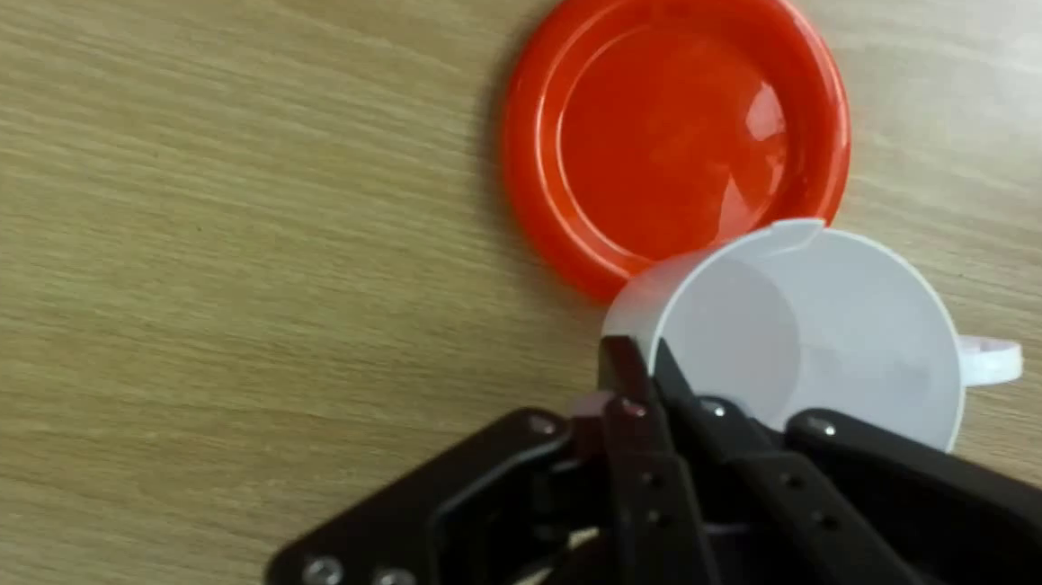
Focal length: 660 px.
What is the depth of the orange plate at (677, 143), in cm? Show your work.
Actual size: about 13.2 cm
Edges: (504, 175), (831, 57)
Size in the image = sqrt((831 - 504)^2 + (175 - 57)^2) = 348 px
Depth = focal length * actual size / size in the image = 660 * 13.2 / 348 = 25.0 cm
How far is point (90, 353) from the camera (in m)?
0.24
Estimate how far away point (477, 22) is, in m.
0.25
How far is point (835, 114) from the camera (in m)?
0.25
